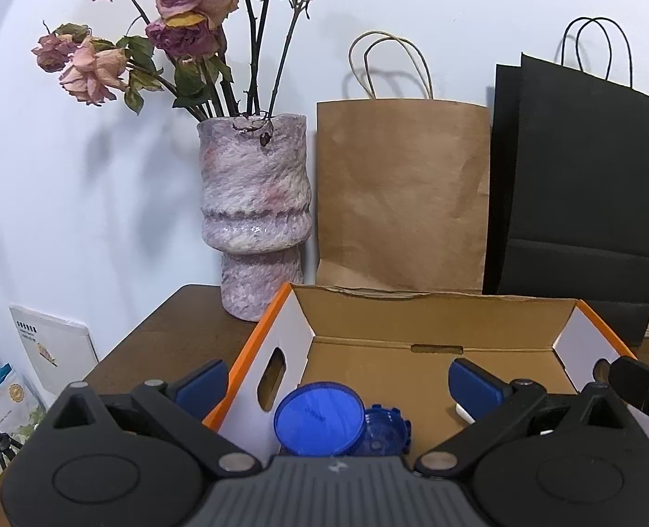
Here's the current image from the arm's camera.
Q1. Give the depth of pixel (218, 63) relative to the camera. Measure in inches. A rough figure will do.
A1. About 11 inches

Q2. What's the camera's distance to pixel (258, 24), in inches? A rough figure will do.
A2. About 10 inches

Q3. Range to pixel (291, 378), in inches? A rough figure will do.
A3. About 11 inches

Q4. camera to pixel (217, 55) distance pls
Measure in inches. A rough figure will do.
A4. About 10 inches

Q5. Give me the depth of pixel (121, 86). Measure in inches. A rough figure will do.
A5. About 11 inches

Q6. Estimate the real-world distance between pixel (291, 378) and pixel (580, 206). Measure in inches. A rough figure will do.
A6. About 14 inches

